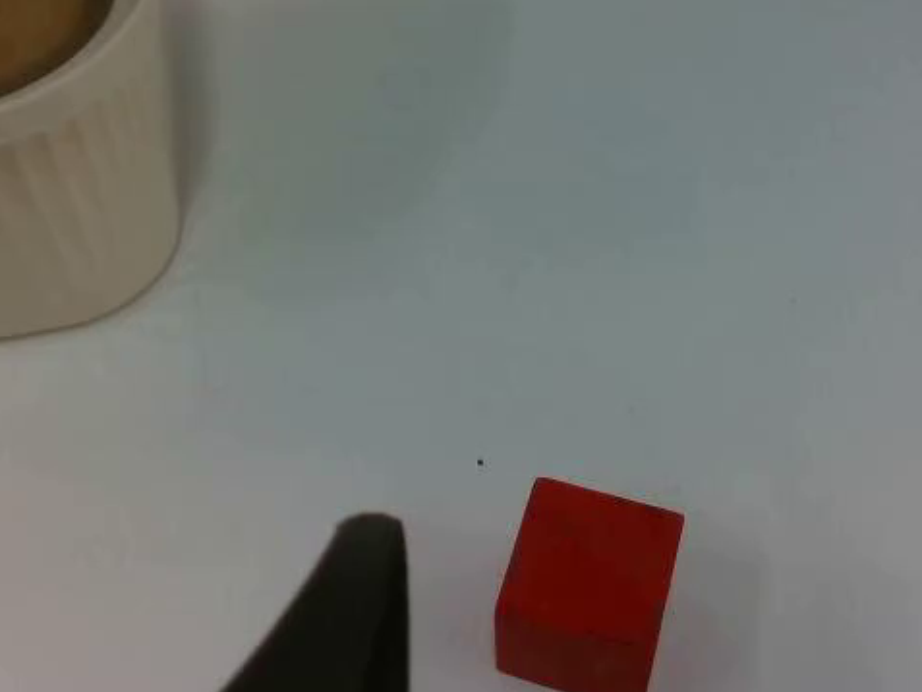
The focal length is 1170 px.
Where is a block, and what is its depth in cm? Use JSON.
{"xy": [590, 594], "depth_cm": 34.7}
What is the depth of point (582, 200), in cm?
53.1
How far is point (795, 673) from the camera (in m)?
0.385
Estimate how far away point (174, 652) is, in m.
0.395
